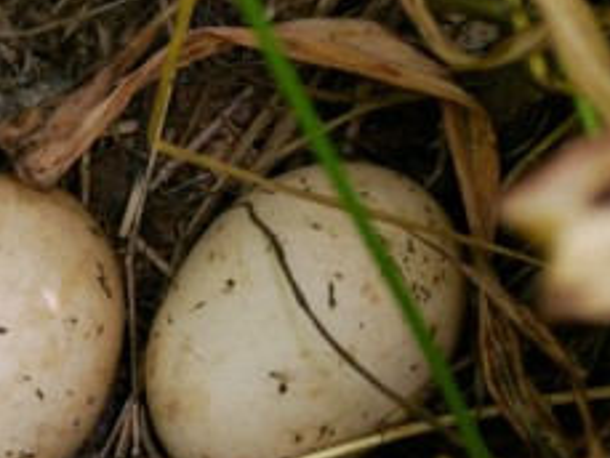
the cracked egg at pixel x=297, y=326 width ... 4 cm
